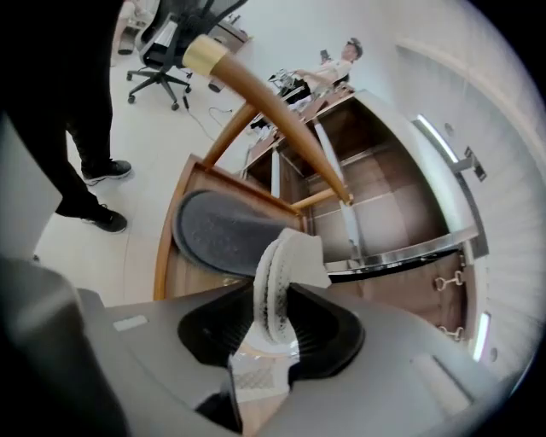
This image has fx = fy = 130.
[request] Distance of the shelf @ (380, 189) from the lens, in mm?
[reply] Approx. 629 millimeters
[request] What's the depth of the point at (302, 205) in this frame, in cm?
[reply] Approx. 32.6 centimeters
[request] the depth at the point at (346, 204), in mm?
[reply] Approx. 304 millimeters
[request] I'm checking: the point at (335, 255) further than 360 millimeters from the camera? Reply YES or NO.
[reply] YES
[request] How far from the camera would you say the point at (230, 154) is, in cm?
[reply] Approx. 111.5 centimeters
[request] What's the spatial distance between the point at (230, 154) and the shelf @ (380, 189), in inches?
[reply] Approx. 48.4 inches
